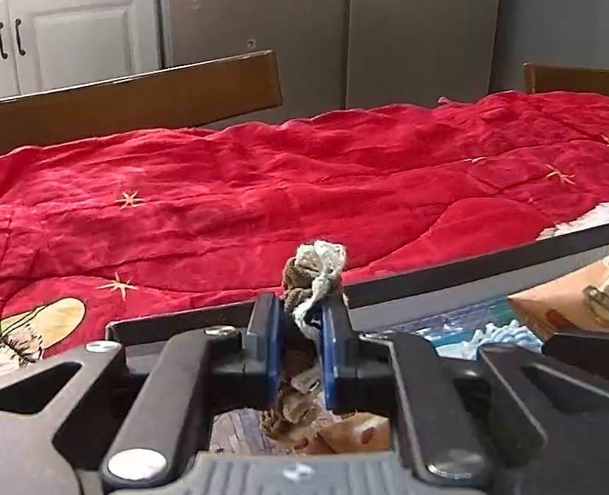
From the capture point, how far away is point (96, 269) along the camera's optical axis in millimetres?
325

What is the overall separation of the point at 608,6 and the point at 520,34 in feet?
1.135

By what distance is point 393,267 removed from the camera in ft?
1.081

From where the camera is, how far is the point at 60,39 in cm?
142.1

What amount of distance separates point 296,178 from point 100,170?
156 mm

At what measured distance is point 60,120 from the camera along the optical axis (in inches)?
23.52

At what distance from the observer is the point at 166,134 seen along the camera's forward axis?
17.54 inches

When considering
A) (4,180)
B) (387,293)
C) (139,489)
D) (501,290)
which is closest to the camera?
(139,489)

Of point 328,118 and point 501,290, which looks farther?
point 328,118

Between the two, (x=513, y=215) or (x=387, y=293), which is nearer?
(x=387, y=293)

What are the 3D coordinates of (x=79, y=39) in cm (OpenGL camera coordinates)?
(-67.3, 60.2, -144.1)

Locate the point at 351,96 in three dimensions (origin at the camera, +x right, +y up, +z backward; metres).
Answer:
(0.123, 0.395, -1.395)

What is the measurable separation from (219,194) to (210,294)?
101 mm

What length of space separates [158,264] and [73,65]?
4.611ft

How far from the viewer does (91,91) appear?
1.993ft

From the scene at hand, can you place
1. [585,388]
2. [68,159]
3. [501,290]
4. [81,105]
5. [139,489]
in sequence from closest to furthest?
[139,489]
[585,388]
[501,290]
[68,159]
[81,105]

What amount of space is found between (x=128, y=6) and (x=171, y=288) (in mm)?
1404

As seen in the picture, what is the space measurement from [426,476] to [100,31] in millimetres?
1653

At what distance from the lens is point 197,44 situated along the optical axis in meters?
1.221

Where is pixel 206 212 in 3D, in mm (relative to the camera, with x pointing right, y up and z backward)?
(-66, 23, -365)

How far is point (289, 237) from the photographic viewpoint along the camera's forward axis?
35.5cm

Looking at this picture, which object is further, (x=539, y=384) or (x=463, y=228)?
(x=463, y=228)

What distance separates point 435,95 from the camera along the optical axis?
1460 mm
